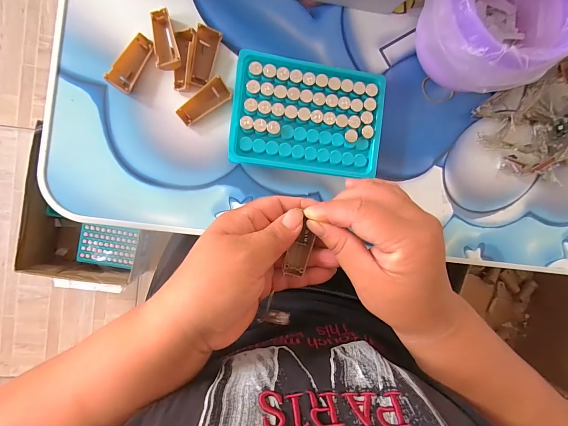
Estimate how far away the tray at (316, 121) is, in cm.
27.1
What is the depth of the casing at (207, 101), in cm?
26.5
